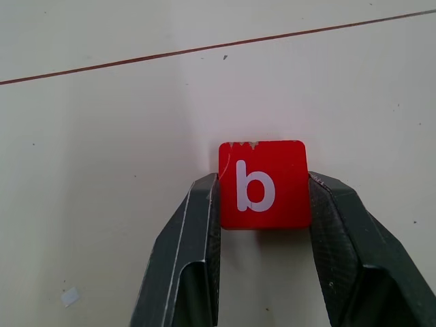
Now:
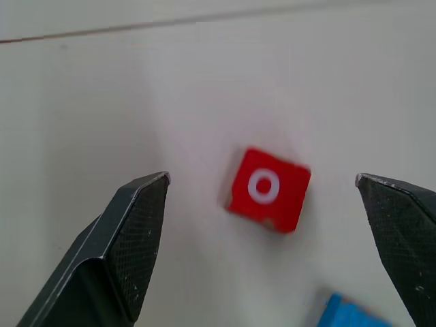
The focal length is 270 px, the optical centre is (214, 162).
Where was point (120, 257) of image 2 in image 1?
on the gripper
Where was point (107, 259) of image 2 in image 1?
on the gripper
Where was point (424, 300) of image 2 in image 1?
on the gripper
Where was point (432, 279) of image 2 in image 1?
on the gripper
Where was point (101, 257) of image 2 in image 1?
on the gripper
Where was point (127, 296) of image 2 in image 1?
on the gripper
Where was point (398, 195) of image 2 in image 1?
on the gripper
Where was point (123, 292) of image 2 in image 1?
on the gripper
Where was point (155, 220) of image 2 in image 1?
on the gripper
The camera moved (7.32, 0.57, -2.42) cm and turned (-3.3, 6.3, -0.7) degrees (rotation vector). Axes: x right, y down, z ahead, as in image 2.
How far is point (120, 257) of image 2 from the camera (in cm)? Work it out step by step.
Same point in image 1: it moves with the camera, so can't triangulate
Estimated depth ≈ 6.2 cm
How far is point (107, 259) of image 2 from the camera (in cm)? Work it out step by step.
Same point in image 1: it moves with the camera, so can't triangulate
Estimated depth ≈ 5.7 cm
